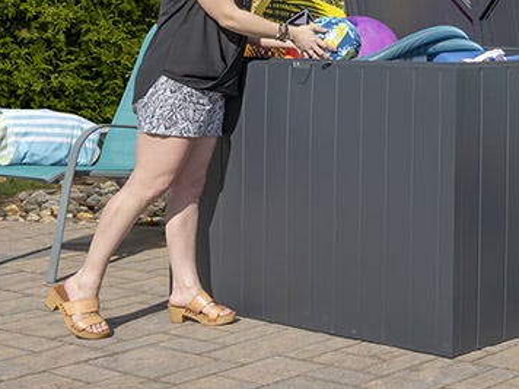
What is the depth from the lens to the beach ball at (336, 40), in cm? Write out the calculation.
Opposite edges: (319, 36), (360, 36)
Physical size parallel to the image plane ≈ 15.8 cm
Apparent size = 360 - 319 = 41 px
Focal length ≈ 1540 px
Depth = focal length × physical size / apparent size = 1540 × 15.8 / 41 = 593.5 cm
